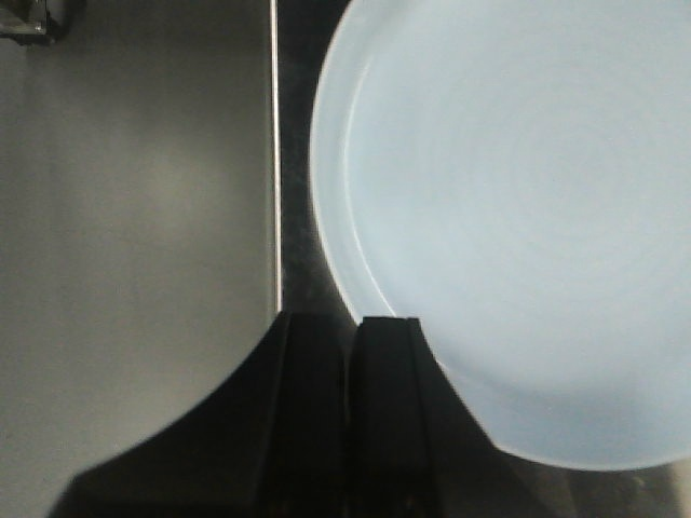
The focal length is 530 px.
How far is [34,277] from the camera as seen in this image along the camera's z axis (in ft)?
3.14

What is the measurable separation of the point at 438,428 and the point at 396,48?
0.14 m

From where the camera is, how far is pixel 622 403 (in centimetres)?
18.0

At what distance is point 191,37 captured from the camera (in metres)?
0.95

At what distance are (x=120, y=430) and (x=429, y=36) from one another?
927mm

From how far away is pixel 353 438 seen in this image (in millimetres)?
80

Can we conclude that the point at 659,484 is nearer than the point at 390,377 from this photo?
No

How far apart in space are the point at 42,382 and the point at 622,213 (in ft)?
3.27

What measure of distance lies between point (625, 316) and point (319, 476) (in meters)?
0.15

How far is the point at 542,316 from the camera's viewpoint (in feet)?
0.61

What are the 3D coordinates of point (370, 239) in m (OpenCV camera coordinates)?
(0.013, 0.001, 0.183)

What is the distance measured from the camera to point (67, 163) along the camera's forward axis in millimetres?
962

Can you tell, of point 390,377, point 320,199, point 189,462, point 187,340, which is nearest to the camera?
point 189,462

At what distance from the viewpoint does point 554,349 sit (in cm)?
18.5

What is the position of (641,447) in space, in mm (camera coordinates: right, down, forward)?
(97, 66, 168)

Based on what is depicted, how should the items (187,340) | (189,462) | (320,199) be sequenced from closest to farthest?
(189,462), (320,199), (187,340)

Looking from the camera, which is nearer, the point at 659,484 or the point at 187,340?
the point at 659,484

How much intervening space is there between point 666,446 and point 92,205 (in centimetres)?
96.2

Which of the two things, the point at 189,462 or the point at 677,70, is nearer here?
the point at 189,462

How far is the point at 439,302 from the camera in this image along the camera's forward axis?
0.18 meters

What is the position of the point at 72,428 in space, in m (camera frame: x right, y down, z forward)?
(-0.446, 0.332, 0.928)

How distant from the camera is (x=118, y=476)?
0.202 ft

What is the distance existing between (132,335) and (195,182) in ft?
0.95
